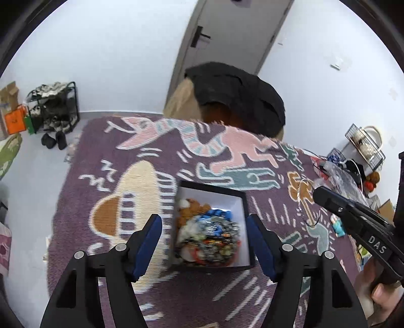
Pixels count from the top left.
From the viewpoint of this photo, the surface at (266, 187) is 34.8 centimetres away.
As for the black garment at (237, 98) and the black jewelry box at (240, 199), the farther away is the black garment.
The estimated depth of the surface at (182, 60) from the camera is 115.3 centimetres.
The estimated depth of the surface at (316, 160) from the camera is 59.4 centimetres.
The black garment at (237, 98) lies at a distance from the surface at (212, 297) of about 61.9 centimetres.
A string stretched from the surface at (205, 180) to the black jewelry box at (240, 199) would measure 9.2 centimetres.
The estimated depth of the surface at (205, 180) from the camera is 30.2 centimetres.
